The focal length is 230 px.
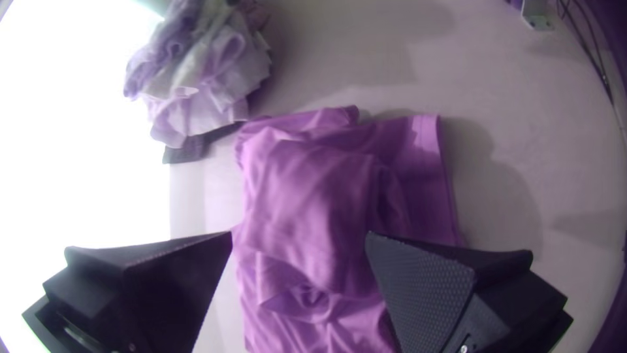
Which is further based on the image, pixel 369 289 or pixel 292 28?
pixel 292 28

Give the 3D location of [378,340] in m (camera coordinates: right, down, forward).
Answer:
(0.060, 0.118, 0.128)

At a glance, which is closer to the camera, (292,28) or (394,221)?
(394,221)

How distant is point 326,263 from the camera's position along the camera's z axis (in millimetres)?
124

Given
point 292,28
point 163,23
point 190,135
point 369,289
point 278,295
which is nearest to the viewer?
point 369,289

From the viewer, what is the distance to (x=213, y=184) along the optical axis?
1.038 feet

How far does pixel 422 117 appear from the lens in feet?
0.554

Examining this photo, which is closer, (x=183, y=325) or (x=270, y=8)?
(x=183, y=325)

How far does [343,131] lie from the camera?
0.576 ft

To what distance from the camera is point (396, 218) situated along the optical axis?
5.51 inches

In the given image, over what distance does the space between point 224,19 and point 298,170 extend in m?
0.254

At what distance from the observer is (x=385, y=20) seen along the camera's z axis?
0.211 meters

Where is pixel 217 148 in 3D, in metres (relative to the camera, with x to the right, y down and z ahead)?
(-0.122, -0.050, 0.325)

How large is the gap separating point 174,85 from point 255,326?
0.293 m

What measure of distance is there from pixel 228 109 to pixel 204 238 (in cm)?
22.6

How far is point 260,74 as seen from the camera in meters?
0.263

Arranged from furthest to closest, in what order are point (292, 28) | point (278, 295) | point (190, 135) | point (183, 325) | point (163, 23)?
1. point (190, 135)
2. point (292, 28)
3. point (163, 23)
4. point (278, 295)
5. point (183, 325)

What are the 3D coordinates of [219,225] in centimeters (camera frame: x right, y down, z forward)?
(-10.9, 6.3, 29.7)

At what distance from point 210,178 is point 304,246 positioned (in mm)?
236

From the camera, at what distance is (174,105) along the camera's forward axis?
0.892 ft

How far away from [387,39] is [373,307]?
26.8 centimetres

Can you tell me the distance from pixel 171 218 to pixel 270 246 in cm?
31.7

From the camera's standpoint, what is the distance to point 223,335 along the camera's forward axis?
26.7 centimetres
